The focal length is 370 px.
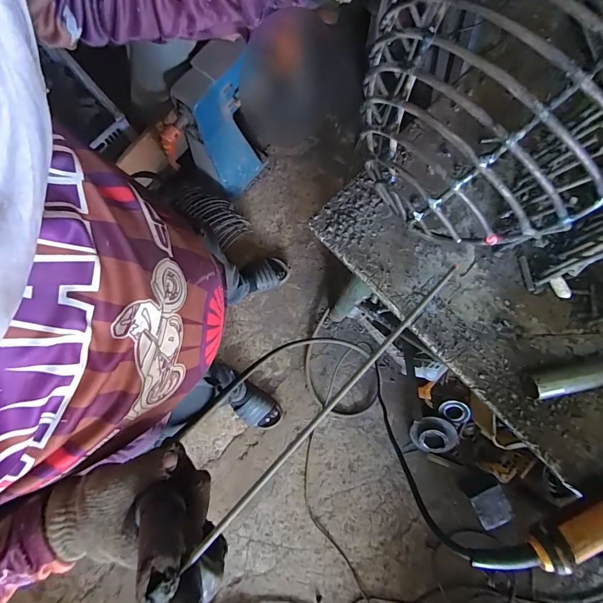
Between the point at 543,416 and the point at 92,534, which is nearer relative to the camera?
the point at 92,534

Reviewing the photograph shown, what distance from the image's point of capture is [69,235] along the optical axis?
22.1cm

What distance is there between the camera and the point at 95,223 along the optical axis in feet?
0.785

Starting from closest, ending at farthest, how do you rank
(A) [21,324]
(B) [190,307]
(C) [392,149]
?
(A) [21,324]
(C) [392,149]
(B) [190,307]

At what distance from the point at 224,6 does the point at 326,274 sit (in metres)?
1.048

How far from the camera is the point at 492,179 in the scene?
230 mm

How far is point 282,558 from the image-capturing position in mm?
1144

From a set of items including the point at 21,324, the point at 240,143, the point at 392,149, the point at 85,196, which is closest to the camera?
the point at 21,324

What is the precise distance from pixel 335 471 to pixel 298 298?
0.577 metres

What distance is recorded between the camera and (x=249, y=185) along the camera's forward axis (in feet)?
4.352

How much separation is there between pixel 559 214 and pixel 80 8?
34.8 centimetres

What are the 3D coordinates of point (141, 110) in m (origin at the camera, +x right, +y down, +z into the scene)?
(-0.487, -0.581, 1.115)

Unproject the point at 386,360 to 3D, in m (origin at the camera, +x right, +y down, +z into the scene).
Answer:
(0.282, 0.195, 1.219)

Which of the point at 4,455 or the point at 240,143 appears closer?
the point at 4,455

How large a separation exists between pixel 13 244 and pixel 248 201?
46.94 inches

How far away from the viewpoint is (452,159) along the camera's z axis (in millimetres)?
370

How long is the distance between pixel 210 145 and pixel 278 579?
4.370 ft

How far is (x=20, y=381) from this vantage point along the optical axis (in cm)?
21.3

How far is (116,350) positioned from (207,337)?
98 mm

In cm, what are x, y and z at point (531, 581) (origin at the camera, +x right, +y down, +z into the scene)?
(70.7, 86.1, 112.4)

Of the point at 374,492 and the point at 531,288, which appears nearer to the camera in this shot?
the point at 531,288

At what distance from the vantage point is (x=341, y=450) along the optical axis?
118.8cm

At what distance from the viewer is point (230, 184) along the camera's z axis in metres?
1.244
